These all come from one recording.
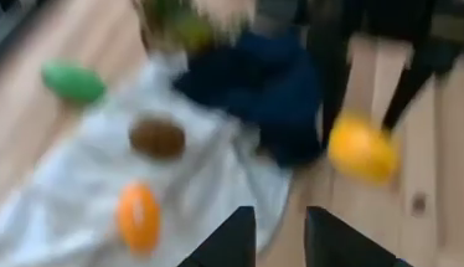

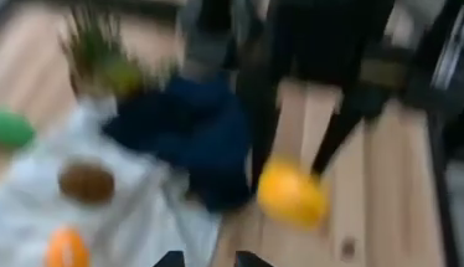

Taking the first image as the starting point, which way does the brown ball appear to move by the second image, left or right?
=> Left
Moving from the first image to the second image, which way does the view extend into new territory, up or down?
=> Up
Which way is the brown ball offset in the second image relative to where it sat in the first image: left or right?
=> Left
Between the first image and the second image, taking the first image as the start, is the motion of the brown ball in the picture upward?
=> No
